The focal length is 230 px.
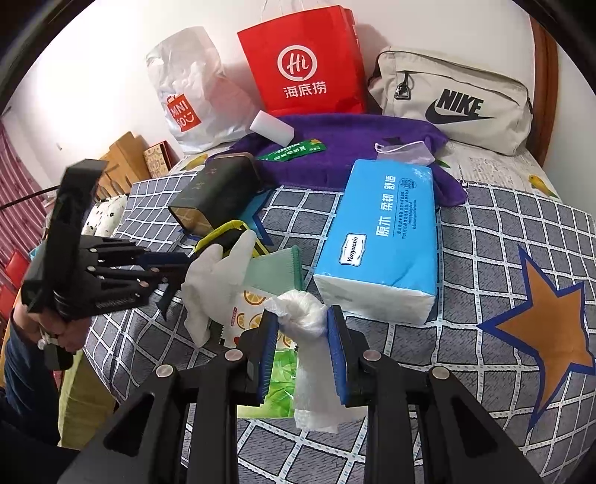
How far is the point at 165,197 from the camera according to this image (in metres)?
0.407

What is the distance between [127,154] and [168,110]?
51.6 centimetres

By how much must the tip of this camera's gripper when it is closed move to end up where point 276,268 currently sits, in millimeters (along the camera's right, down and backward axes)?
(-25, -22, -78)

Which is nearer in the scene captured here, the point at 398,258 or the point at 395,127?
the point at 398,258

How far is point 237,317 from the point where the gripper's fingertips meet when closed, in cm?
7.2

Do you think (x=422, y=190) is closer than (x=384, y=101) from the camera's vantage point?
Yes

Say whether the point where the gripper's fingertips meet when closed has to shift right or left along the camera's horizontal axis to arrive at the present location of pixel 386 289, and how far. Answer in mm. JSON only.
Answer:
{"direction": "right", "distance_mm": 53}

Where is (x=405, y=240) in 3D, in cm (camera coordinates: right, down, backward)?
(7.4, -0.9, -15.5)

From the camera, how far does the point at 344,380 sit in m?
0.070

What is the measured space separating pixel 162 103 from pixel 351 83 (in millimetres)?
452

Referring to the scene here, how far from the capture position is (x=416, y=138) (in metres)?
0.322

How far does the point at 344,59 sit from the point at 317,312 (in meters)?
0.454

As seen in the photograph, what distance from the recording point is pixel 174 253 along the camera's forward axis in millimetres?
218

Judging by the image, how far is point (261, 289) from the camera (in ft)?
0.640

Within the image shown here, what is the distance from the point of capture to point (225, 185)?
0.892ft

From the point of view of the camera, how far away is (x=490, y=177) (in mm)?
256

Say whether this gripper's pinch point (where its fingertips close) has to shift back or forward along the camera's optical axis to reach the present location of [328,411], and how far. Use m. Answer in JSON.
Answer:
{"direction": "back", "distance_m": 0.025}

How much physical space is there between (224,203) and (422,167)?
9.37 inches

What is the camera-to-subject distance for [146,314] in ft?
0.768

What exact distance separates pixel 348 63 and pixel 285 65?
0.425 ft

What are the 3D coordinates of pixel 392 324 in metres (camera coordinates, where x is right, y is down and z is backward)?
(0.074, 0.058, -0.174)

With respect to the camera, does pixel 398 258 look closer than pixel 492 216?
Yes

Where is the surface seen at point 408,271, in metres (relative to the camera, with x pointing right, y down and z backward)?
(0.070, 0.012, -0.142)

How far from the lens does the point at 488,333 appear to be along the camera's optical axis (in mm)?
139

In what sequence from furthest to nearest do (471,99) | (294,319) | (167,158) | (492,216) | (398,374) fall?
(167,158) → (471,99) → (492,216) → (294,319) → (398,374)

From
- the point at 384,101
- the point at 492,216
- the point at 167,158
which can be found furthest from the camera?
the point at 167,158

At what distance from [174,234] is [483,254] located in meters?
0.420
